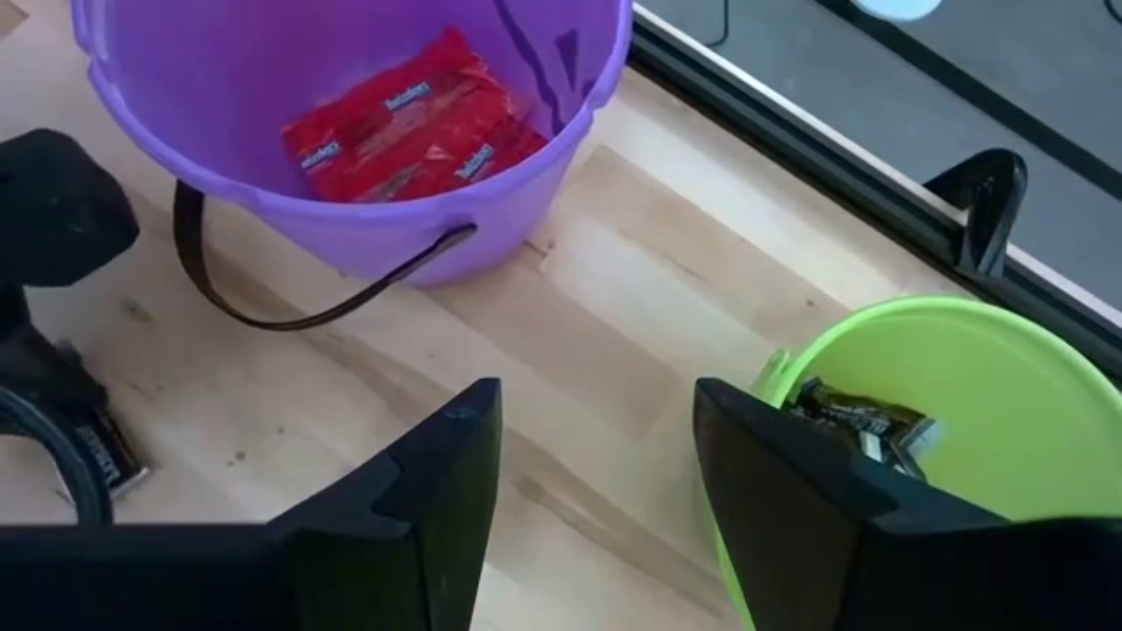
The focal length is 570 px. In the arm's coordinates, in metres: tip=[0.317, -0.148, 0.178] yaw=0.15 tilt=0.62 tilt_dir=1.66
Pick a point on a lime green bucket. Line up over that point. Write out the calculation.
Lime green bucket: at (944, 356)
Going straight down, the gripper lands at: (565, 444)
Offset right in the picture ≈ 0.150 m
Offset up in the picture ≈ 0.032 m
Picture right, in the arm's axes = (cos(yaw), sin(yaw)) = (cos(0.15), sin(0.15)) = (0.989, 0.149)
Picture up, in the arm's axes = (-sin(yaw), cos(yaw)) = (-0.149, 0.989)
Move = offset right × picture right + offset up × picture up = 0.150 × (0.989, 0.149) + 0.032 × (-0.149, 0.989) = (0.144, 0.054) m
Target = tip + move = (0.317, -0.148) + (0.144, 0.054) = (0.461, -0.094) m
Length of the move = √(0.144² + 0.054²) = 0.154 m
Lined up before moving (within 0.02 m)? 0.154 ≥ 0.02, so no
